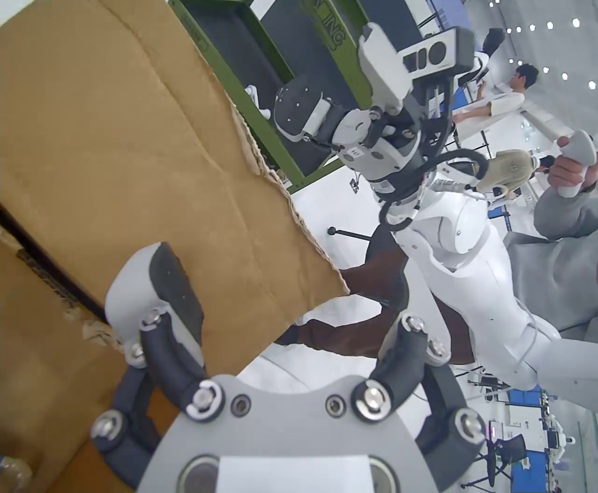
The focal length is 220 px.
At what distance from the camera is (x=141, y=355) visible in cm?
7.8

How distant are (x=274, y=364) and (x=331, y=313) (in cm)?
53.0

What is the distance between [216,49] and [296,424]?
86.8 cm

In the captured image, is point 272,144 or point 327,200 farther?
point 327,200

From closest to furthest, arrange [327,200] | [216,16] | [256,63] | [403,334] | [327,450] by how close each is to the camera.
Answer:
[327,450]
[403,334]
[216,16]
[256,63]
[327,200]

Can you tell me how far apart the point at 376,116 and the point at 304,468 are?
205 millimetres

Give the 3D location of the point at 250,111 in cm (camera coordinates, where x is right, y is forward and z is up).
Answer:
(-13.1, 69.7, 43.6)

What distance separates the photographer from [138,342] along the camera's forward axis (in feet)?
0.265

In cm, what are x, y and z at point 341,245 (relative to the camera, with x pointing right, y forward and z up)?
(38.7, 173.3, 2.4)

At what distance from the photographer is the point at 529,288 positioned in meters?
0.499

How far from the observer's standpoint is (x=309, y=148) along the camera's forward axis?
0.907 meters

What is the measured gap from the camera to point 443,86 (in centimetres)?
20.1

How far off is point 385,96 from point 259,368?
1.136 meters

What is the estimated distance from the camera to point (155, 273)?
0.090 metres

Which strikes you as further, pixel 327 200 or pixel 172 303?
pixel 327 200

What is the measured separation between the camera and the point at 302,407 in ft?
0.190

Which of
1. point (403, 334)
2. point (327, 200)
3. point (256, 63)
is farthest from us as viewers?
point (327, 200)

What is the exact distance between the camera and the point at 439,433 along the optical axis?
0.207ft

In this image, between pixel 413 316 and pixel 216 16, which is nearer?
pixel 413 316

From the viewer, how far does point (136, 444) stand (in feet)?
0.197

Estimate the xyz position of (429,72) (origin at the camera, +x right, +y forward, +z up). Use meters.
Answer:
(0.128, 0.194, 0.163)

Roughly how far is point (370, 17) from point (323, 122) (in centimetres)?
101.0

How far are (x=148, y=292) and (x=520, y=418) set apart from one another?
4.815 m
